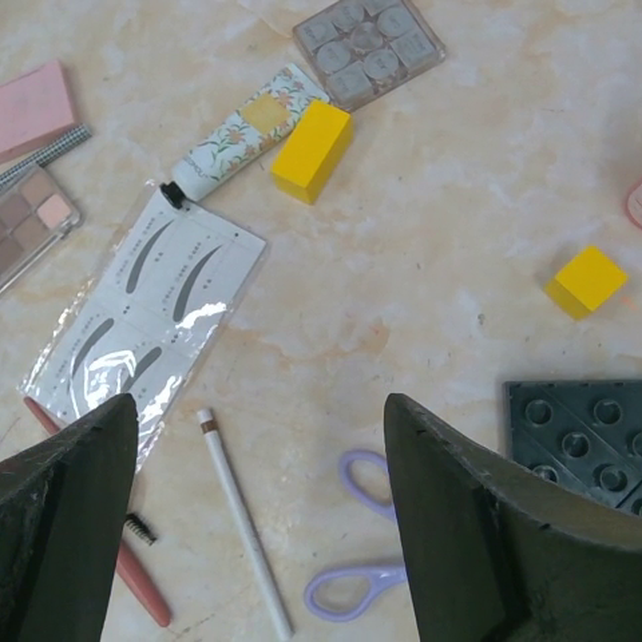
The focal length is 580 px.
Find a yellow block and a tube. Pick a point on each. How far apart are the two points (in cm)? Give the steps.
Yellow block: at (309, 157), depth ≈ 32.2 cm
Tube: at (257, 126), depth ≈ 34.8 cm
Gap in the image plane ≈ 4.0 cm
Depth gap = 34.8 - 32.2 = 2.6 cm
Total distance = sqrt(gap in the image plane^2 + depth gap^2) = sqrt(4.0^2 + 2.6^2) = 4.8 cm
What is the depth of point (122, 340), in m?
0.347
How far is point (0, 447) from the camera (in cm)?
34.9
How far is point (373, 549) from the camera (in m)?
0.300
